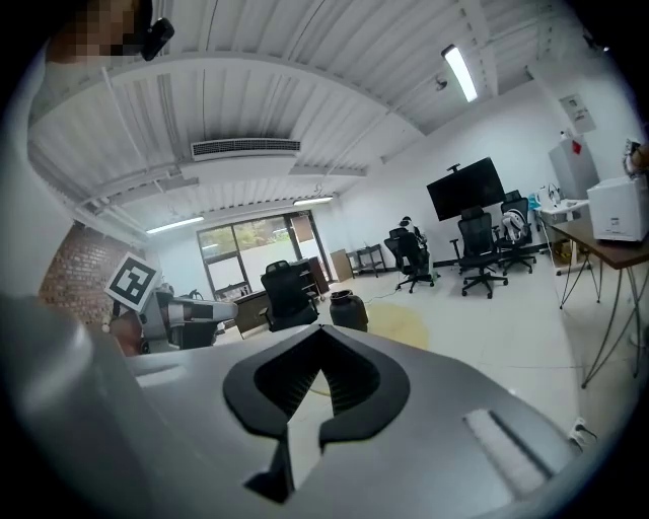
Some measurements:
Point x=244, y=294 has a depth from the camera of 9.8 feet.
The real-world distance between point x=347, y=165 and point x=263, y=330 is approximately 13.6 feet.
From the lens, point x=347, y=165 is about 11.2 feet away.
